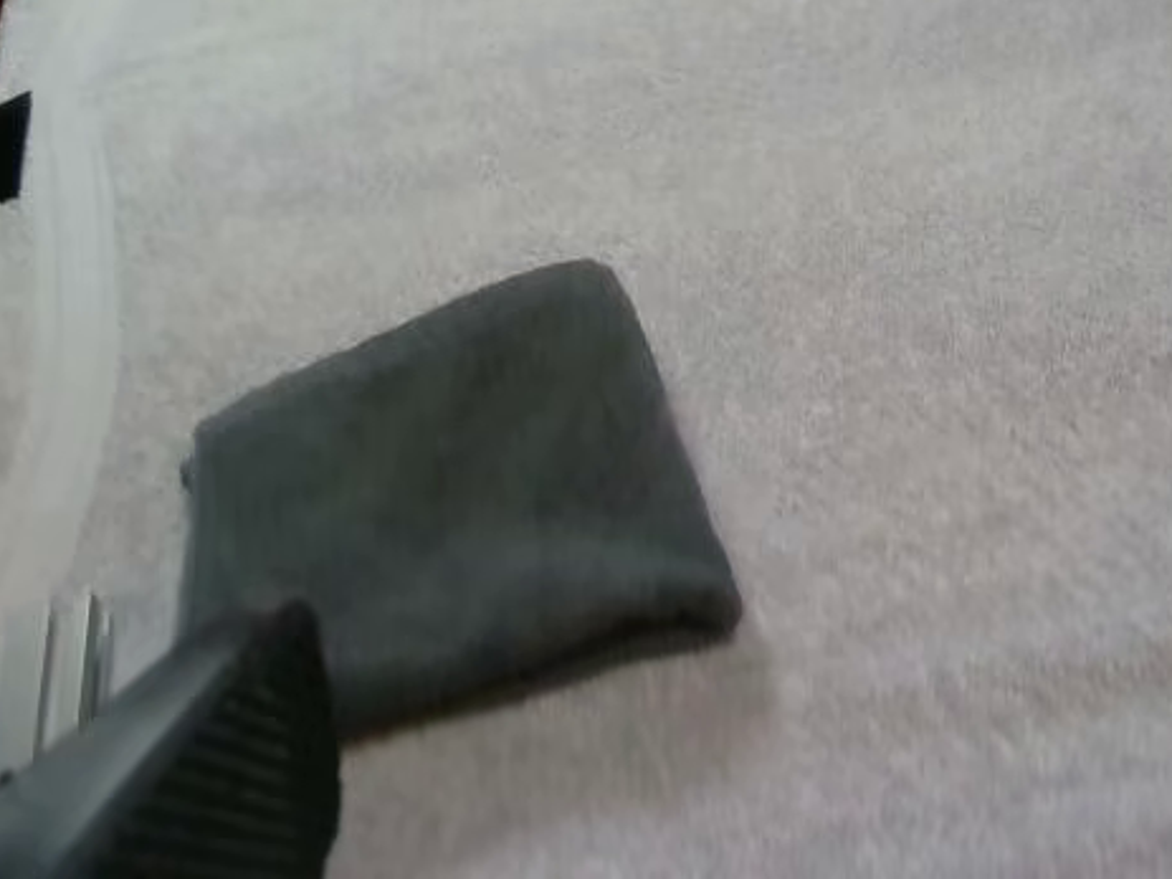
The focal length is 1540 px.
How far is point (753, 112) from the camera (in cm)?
59.6
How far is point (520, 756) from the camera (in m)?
0.424
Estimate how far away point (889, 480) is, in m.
0.469
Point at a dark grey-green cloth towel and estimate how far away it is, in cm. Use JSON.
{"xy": [469, 485], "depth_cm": 46.4}
